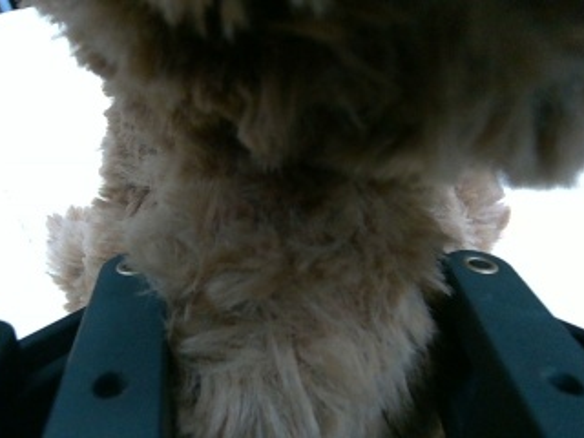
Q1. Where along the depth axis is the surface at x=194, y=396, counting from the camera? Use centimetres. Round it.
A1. 6

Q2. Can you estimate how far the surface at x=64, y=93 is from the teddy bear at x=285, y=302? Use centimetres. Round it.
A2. 29

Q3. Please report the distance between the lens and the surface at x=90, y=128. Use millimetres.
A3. 251

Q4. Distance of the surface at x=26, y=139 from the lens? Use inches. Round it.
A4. 9

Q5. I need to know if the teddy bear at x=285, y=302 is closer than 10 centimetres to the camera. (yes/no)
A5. Yes.

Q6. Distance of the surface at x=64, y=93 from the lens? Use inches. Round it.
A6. 11

